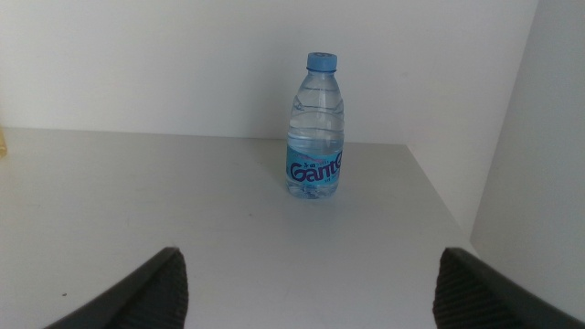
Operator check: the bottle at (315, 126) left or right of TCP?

right

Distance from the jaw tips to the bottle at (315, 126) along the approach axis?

14in

